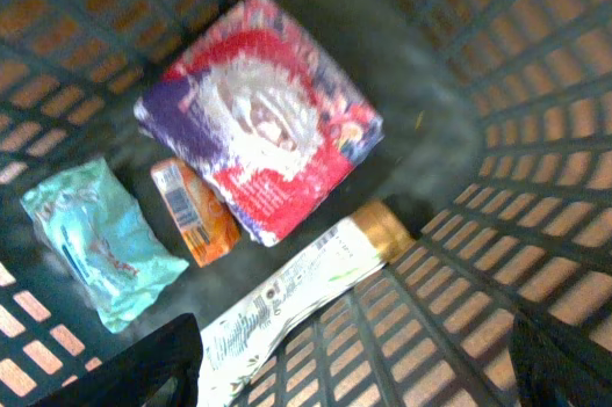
Q1. how long is the teal wrapper at pixel (83, 209) actually, not in the image
Tell me briefly.
A1. Around 4.6 in long.

